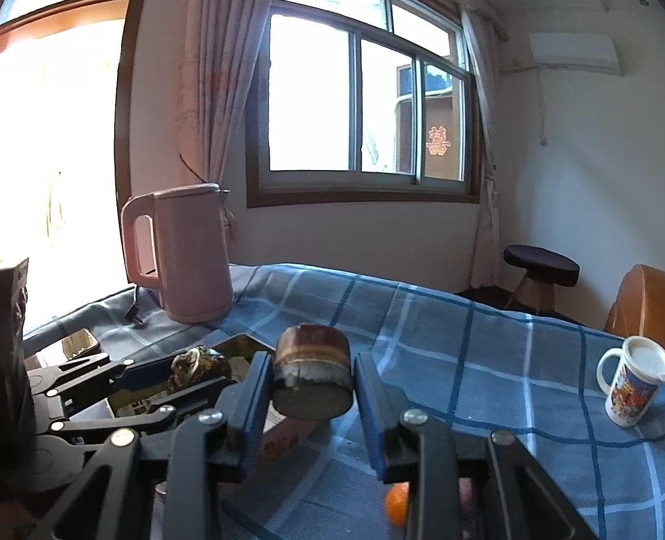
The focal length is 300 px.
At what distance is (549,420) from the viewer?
262 mm

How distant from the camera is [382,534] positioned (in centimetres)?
16.3

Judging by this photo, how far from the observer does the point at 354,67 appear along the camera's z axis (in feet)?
4.527

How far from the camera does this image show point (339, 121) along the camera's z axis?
4.848 ft

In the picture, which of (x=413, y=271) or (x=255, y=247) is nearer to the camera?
(x=255, y=247)

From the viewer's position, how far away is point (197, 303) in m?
0.473

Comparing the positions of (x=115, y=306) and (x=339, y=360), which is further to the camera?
(x=115, y=306)

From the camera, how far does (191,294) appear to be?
1.532 feet

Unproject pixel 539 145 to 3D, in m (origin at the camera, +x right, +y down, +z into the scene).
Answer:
(1.745, -1.051, 1.898)

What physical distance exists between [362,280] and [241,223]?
2.869 feet

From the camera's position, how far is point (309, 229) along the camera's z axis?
1.444 metres

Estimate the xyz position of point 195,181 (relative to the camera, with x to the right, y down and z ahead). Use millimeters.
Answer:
(-515, -345, 1021)

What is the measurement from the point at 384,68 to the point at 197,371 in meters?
1.948

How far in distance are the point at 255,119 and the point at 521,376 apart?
1267 mm

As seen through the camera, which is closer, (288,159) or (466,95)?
(288,159)

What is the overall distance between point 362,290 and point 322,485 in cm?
33.8

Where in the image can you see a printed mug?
(634, 379)

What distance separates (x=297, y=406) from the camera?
4.18 inches
